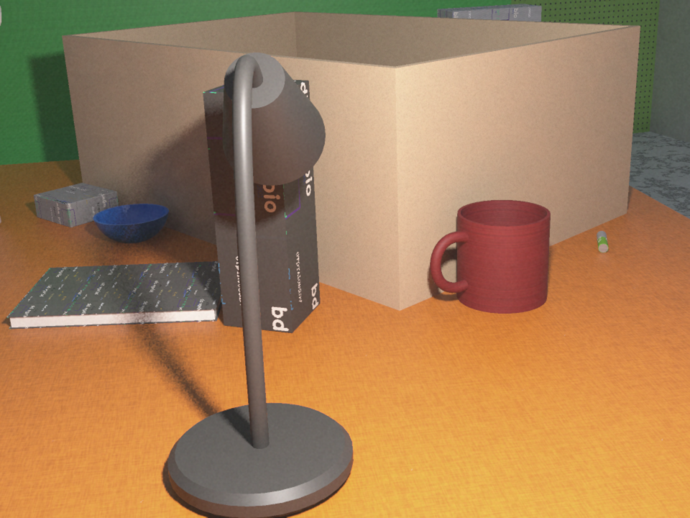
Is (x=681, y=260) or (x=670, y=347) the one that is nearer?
(x=670, y=347)

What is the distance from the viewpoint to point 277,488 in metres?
0.525

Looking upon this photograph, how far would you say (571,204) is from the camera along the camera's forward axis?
979 millimetres

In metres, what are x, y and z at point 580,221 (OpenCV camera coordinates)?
(0.266, -0.042, 1.001)

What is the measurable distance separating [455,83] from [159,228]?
1.346 feet

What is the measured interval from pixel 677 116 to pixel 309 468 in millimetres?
5121

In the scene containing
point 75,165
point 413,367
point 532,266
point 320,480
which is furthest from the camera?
point 75,165

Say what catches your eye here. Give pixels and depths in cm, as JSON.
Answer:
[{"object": "bowl", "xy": [131, 216], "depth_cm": 107.7}, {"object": "battery", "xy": [602, 242], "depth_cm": 94.3}]

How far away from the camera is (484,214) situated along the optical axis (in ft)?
2.791

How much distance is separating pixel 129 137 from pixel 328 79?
387 millimetres

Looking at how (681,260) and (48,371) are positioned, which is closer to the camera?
(48,371)

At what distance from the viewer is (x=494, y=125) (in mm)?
853

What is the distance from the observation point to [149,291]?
0.853 m

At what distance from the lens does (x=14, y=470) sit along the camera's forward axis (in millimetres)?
587

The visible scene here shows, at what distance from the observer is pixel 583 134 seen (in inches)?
38.03

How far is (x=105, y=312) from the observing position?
2.644ft

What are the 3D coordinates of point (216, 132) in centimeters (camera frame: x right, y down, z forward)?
(-10.6, -10.5, 73.5)

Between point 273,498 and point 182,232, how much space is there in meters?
0.590
